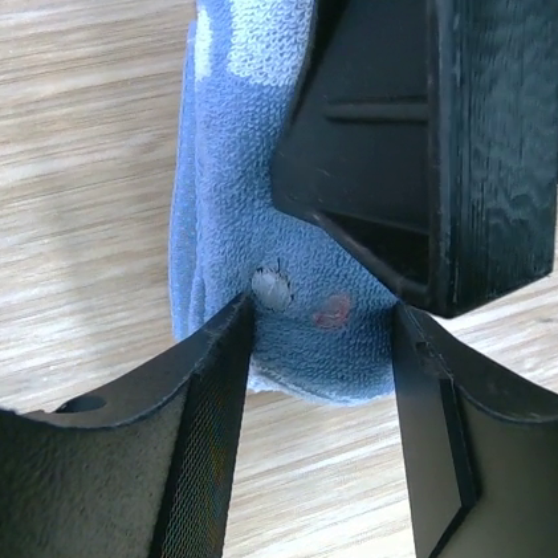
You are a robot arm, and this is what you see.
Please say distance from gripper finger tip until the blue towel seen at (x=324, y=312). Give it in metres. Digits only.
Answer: 0.014
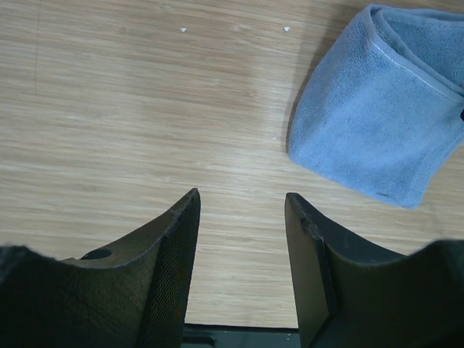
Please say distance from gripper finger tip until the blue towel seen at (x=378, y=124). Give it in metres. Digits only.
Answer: 0.147
